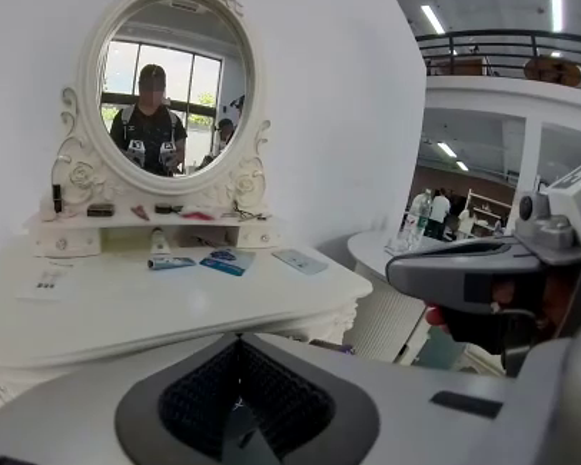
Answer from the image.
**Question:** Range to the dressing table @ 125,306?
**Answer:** approximately 28.5 cm

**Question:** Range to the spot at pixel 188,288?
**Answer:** approximately 39.4 cm

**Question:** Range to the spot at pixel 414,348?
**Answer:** approximately 83.8 cm

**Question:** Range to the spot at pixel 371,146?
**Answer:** approximately 114.4 cm

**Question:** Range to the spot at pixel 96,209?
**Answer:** approximately 38.8 cm

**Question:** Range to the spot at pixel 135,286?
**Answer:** approximately 34.0 cm

